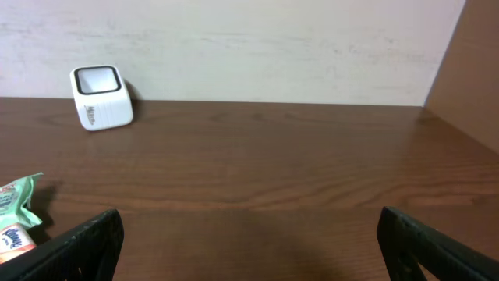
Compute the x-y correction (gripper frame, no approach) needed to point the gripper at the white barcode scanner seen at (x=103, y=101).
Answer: 0.253 metres to the left, 0.051 metres down
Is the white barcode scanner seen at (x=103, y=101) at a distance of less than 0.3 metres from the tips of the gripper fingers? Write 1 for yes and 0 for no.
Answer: 0
